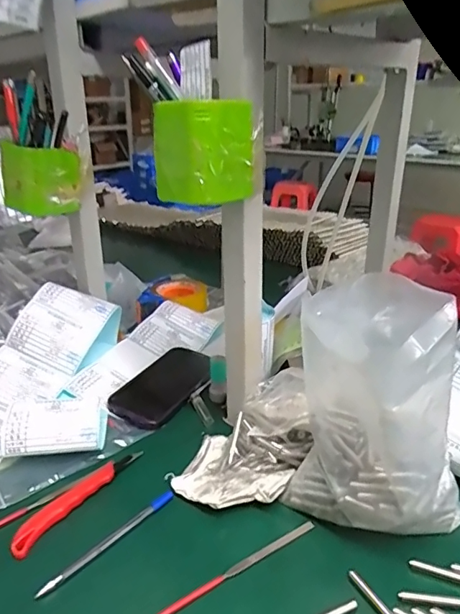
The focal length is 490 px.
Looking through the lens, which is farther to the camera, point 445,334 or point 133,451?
point 133,451

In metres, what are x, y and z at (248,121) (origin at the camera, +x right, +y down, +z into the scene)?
(0.016, -0.160, 0.425)

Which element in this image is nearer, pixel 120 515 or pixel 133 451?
pixel 120 515

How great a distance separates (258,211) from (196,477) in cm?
27.9

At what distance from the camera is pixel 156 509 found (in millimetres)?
473

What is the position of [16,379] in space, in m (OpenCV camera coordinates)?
(-0.272, 0.092, 0.623)

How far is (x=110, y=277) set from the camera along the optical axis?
831mm

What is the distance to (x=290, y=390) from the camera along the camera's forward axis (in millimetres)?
523

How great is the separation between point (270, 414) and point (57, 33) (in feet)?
1.81

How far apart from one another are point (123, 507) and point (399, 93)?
621mm

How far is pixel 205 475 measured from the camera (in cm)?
51.2

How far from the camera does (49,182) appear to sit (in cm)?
62.0

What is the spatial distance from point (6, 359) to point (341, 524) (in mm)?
453

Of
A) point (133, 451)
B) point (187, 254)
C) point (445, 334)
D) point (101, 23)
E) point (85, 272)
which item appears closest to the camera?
point (445, 334)

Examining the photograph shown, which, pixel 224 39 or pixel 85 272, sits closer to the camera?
pixel 224 39

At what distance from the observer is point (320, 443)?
0.44 m

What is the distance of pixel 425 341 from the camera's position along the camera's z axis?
13.97 inches

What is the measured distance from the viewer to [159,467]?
0.52m

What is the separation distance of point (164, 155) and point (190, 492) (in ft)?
1.05

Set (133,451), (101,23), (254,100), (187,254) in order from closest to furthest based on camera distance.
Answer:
(254,100)
(133,451)
(101,23)
(187,254)

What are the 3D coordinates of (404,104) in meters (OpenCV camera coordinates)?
(0.241, -0.280, 0.678)

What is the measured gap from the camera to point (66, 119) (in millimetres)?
599

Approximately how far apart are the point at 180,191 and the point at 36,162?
0.876 ft
